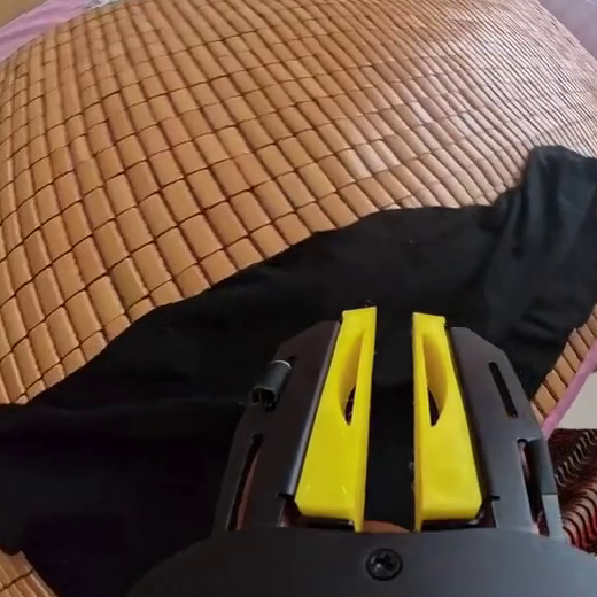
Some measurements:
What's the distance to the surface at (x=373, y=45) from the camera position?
About 17.4 inches.
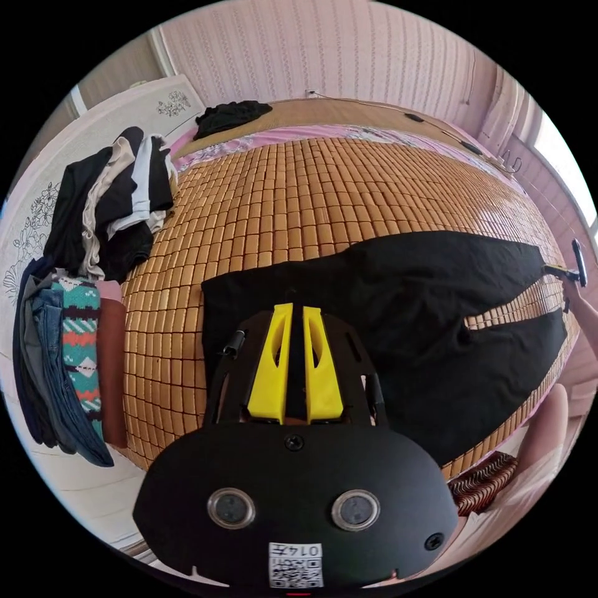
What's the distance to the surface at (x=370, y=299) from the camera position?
About 9.2 inches.
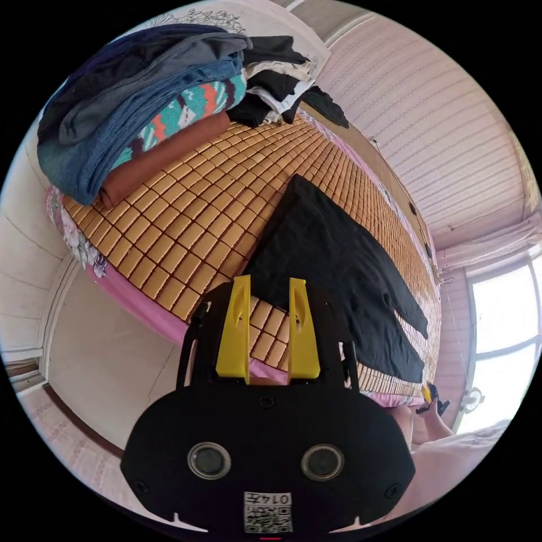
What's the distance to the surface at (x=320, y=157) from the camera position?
About 18.3 inches.
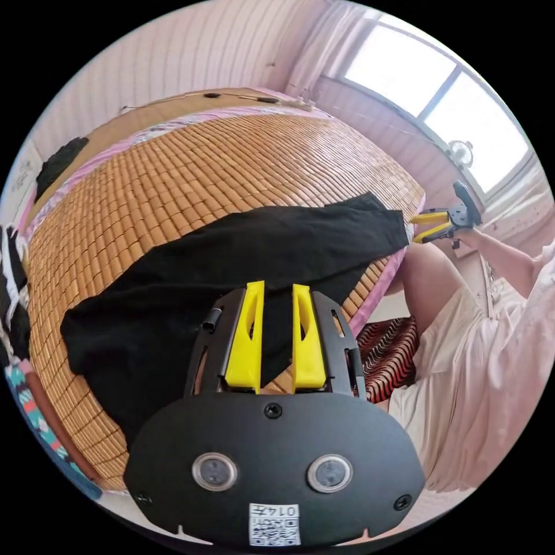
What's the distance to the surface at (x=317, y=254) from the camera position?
About 13.0 inches.
